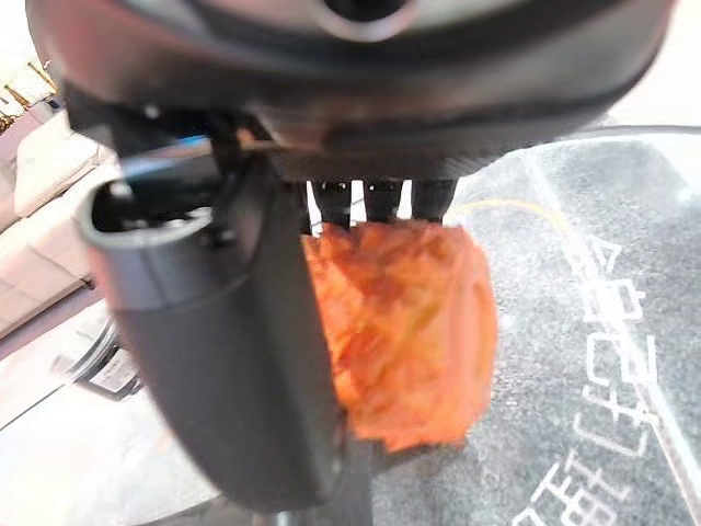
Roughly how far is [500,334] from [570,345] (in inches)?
1.04

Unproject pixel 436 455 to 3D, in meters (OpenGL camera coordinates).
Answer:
(0.035, -0.074, -0.134)

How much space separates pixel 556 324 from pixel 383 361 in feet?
0.287

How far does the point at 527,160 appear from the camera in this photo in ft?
0.664

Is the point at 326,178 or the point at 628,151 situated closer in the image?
the point at 326,178

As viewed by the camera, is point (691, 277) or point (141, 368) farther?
point (691, 277)

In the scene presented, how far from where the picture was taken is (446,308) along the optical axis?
0.099 meters

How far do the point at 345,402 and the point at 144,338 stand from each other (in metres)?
0.061

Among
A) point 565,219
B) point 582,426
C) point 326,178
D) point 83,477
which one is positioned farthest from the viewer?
point 83,477

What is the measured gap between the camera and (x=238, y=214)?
0.045 meters

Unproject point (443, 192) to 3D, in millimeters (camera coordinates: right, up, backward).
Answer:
(31, 27, -109)

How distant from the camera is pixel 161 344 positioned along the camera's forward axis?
0.046 meters

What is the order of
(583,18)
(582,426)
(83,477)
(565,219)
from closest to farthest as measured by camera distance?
1. (583,18)
2. (582,426)
3. (565,219)
4. (83,477)

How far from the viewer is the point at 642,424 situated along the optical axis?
0.344 ft

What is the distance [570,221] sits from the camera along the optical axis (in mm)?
161

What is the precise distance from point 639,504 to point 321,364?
10.9 cm

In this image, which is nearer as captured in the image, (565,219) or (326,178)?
(326,178)

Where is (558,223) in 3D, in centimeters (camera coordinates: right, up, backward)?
(10.4, 2.5, -16.5)

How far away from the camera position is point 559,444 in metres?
0.114

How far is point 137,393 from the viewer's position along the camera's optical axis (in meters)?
0.263

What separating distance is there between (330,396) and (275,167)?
0.045 m

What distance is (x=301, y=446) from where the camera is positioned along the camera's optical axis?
0.058 meters

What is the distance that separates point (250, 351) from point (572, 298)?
0.142 meters
